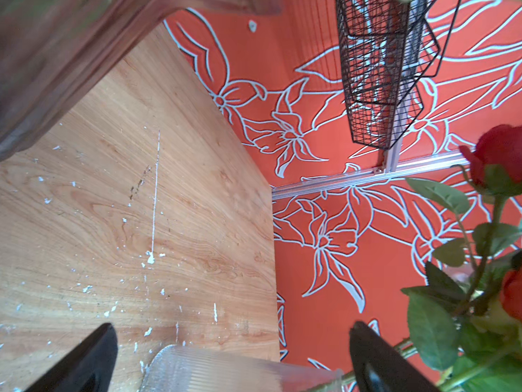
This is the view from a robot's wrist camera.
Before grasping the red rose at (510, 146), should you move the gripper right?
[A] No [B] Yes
B

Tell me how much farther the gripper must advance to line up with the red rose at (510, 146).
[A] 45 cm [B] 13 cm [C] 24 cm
B

